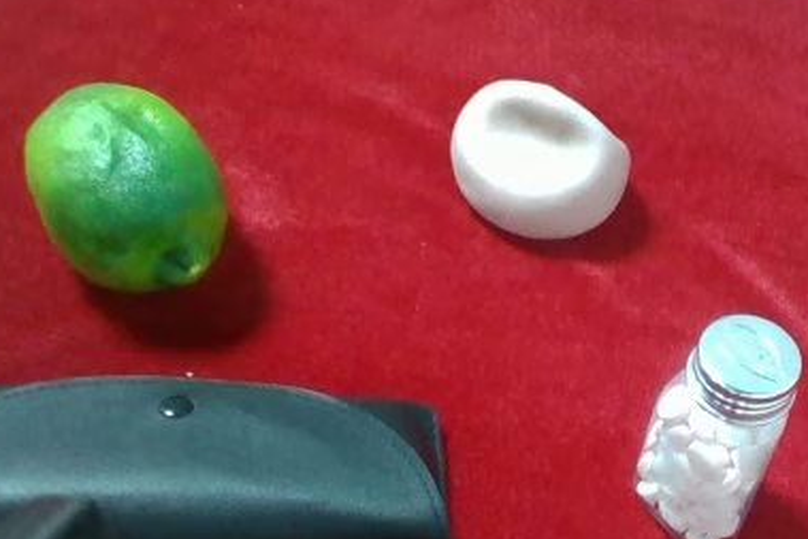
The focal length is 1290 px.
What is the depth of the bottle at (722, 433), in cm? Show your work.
Actual size ≈ 3.9 cm
Edges: (657, 405), (772, 455)
Size in pixels = √((772 − 657)² + (455 − 405)²) = 125 px
Depth = focal length × actual size / size in pixels = 1290 × 3.9 / 125 = 40.2 cm
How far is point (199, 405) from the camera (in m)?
0.41
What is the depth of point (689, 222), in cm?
53.0
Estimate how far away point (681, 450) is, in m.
0.40
